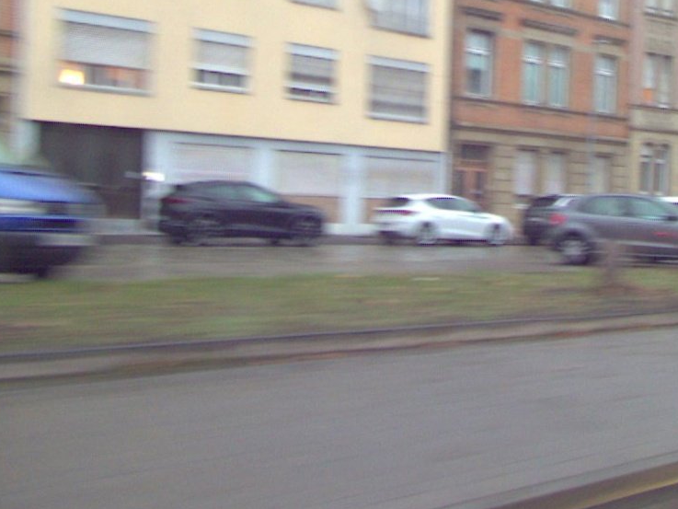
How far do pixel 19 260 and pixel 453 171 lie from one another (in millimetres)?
22139

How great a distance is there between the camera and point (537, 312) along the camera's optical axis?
29.0ft

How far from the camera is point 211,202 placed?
68.9ft

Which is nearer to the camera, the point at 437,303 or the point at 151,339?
the point at 151,339

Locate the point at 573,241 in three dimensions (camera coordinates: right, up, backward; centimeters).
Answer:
(470, 24, -1805)

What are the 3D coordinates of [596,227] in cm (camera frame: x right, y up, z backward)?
(511, 51, -1784)

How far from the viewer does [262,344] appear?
23.3 feet

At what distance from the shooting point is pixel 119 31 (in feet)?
77.7

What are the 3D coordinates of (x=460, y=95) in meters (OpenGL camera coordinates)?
(4.08, 5.13, -30.20)

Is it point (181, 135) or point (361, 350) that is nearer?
point (361, 350)

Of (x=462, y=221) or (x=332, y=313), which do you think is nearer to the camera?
(x=332, y=313)

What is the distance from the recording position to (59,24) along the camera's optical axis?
74.8ft

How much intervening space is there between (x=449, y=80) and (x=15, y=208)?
73.4 feet

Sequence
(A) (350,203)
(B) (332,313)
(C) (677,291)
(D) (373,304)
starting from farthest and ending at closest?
1. (A) (350,203)
2. (C) (677,291)
3. (D) (373,304)
4. (B) (332,313)

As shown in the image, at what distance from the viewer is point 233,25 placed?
83.4ft

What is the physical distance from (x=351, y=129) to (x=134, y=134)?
22.3ft

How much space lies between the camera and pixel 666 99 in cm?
3653

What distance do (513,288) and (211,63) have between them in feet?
54.2

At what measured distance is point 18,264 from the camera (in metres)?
9.49

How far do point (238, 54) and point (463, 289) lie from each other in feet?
55.3

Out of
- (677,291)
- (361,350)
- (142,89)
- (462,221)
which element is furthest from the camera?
(462,221)

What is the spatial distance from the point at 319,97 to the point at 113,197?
6629mm

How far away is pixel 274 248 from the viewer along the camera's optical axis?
20086mm
